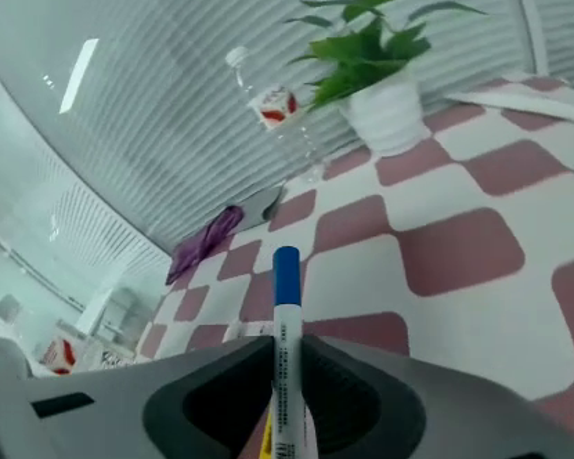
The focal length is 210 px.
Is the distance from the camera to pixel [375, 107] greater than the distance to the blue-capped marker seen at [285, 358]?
Yes
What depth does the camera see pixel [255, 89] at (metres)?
0.253
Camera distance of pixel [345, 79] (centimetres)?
18.8
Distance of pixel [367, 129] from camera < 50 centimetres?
Yes
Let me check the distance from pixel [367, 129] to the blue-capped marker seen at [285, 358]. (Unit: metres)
0.255
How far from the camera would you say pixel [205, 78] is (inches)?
13.0
